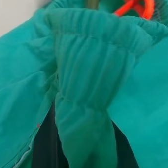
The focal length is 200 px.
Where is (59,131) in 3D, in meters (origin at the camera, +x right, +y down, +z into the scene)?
(-0.008, 0.015, 0.061)

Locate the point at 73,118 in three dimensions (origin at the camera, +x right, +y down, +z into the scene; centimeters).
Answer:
(-0.3, 1.1, 6.1)

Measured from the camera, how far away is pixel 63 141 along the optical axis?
60mm

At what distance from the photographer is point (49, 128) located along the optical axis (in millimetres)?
63

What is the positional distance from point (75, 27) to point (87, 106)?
0.081 ft

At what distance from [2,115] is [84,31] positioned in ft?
0.235

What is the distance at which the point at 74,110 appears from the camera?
0.061 metres

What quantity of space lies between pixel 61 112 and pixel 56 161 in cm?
1.5

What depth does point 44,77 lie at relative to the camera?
112 mm

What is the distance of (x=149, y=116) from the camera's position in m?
0.115

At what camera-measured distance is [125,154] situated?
6.3cm

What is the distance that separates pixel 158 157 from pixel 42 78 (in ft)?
0.245

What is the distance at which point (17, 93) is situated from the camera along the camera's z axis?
0.106m

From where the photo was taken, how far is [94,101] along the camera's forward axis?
61 mm

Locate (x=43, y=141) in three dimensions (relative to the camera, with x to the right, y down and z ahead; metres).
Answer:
(-0.013, 0.018, 0.060)

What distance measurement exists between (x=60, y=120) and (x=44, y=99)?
4.7cm

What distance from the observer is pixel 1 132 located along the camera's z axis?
3.97 inches
